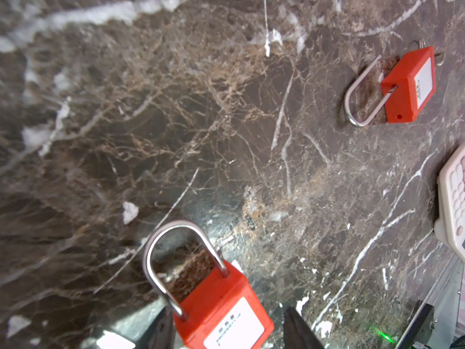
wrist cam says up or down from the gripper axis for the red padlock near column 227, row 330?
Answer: down
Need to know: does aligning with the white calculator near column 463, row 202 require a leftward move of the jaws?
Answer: No
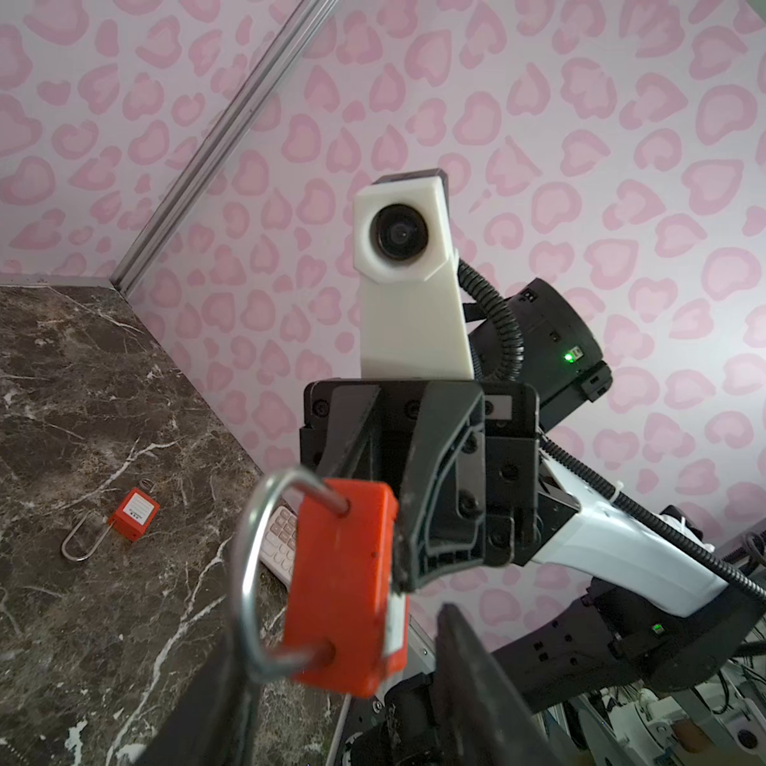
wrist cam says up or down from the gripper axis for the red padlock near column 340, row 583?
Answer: up
